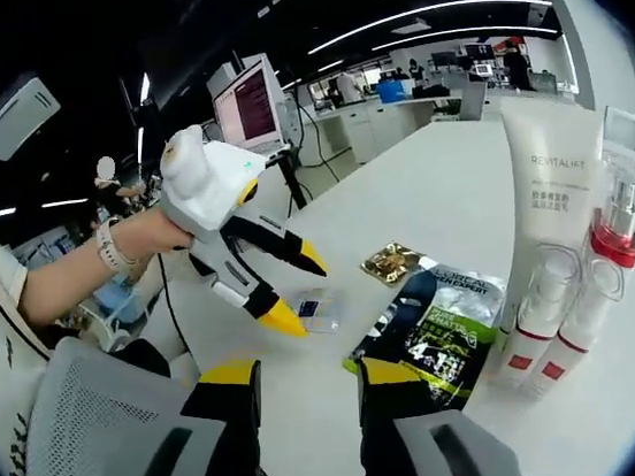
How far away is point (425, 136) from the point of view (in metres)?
0.770

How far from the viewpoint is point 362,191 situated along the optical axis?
51.3 centimetres

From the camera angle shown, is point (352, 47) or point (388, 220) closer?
point (388, 220)

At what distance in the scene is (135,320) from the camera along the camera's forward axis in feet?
3.250

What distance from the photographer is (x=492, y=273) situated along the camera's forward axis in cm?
21.6

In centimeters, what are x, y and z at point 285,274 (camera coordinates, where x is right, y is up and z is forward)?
(-4.7, -5.4, 35.8)

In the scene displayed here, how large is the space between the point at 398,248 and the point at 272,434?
26.5 cm

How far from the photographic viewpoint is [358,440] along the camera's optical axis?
135mm

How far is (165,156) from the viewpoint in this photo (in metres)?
0.142

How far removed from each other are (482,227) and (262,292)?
295 millimetres

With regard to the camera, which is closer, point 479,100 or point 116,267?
point 116,267

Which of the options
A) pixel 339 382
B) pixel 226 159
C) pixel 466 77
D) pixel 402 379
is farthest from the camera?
pixel 466 77

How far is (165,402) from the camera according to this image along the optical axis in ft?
0.536

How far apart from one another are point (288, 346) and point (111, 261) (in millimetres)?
209

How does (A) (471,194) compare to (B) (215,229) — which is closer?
(B) (215,229)

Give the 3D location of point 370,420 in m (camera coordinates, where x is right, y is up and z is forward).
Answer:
(0.018, -0.059, 0.062)

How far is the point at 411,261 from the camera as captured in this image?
283mm

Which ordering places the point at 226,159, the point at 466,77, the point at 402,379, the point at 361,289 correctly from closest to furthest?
the point at 402,379, the point at 226,159, the point at 361,289, the point at 466,77

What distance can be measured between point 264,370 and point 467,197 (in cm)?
40.0

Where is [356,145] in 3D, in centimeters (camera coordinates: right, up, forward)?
(48.4, 116.3, 287.0)

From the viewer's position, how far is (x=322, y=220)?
466 millimetres

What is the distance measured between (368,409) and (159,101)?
3.277ft

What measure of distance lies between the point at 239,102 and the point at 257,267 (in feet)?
1.592
